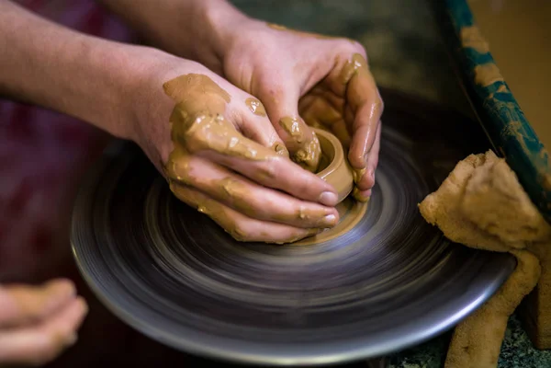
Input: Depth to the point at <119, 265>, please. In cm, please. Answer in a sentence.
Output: The point at <119, 265> is at a depth of 51.9 centimetres.
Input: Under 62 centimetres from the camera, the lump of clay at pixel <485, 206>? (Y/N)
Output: Y
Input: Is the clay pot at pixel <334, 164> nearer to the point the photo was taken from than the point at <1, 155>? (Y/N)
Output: Y
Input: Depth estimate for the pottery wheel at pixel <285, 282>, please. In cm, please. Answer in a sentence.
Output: The pottery wheel at pixel <285, 282> sits 50.5 centimetres from the camera.
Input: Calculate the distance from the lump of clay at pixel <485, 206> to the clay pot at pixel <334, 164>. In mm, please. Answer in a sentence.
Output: Measured in 3D, the distance from the lump of clay at pixel <485, 206> to the clay pot at pixel <334, 164> is 111 millimetres.
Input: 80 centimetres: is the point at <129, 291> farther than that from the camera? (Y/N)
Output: N
